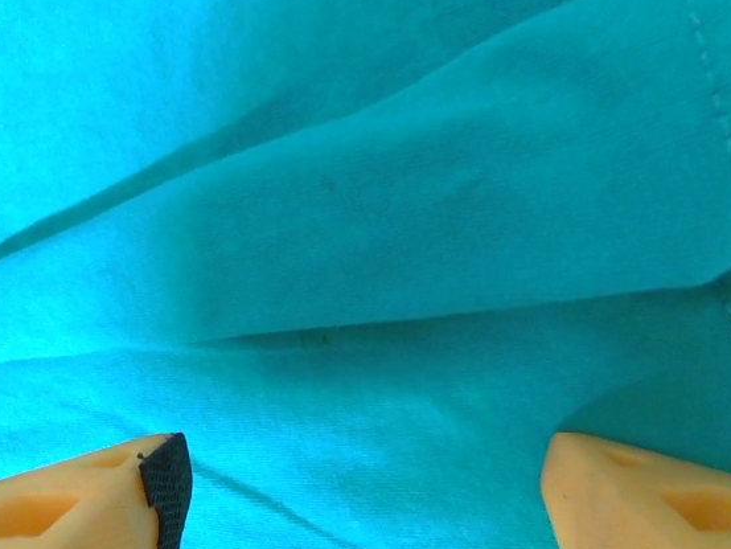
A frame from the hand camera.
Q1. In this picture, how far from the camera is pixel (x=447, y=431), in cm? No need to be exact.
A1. ~10 cm

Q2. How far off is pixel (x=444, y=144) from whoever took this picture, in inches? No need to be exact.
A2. ~3 in

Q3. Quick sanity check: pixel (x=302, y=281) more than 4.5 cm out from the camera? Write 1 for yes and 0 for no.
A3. 1

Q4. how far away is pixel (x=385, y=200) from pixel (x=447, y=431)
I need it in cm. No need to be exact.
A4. ~4 cm

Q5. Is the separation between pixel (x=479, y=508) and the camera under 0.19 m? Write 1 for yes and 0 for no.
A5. 1

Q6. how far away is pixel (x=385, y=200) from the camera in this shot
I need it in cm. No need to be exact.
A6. ~9 cm

